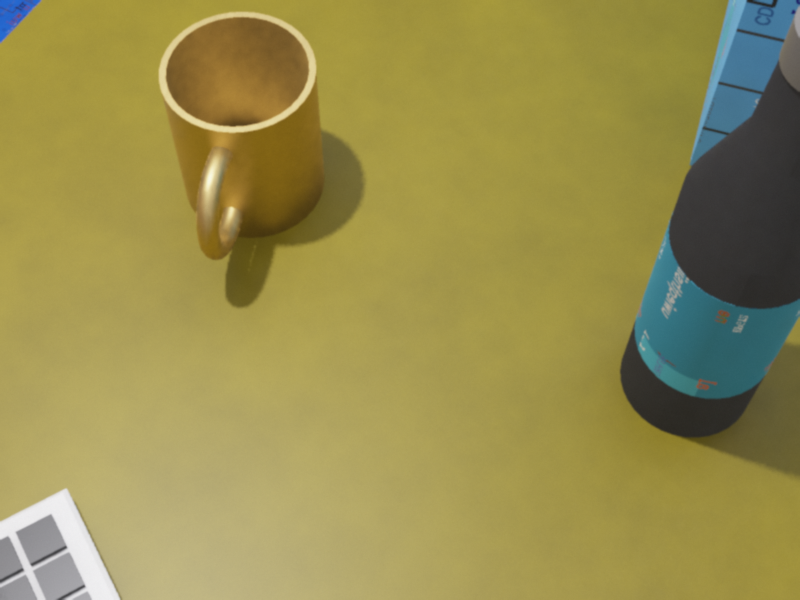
Query: If I drew a straight line from the spot at pixel (300, 199) to the mug near (250, 160), how long would it be? No need to be exact. Tell me briefly.
Result: roughly 5 cm
Query: how far behind the spot at pixel (733, 316), depth-wise, is the mug near (250, 160)? No need to be exact. Tell me briefly.
Result: Depth difference is 9 cm.
Query: How far does the spot at pixel (63, 541) lie from the point of view of this shot? No need to be exact. Tell me briefly.
Result: Approximately 51 cm.
Query: How far from the camera would you say the spot at pixel (718, 85) is? No need to be exact. Tell me briefly.
Result: 57 cm.
Query: How far is the spot at pixel (300, 199) from where the picture was taken? No need to be exact. Tell me briefly.
Result: Roughly 59 cm from the viewpoint.
Query: How much distance separates the camera from the spot at pixel (774, 266)? No need to be exact. Tell me briefly.
Result: I'd estimate 43 cm.
Query: How far from the camera would you say the spot at pixel (276, 277) is? No need to be exact. Tell me briefly.
Result: Maybe 59 cm.
Query: Need depth of the spot at pixel (524, 93) from the camera. No need to be exact. Tell me briefly.
Result: Depth: 65 cm.
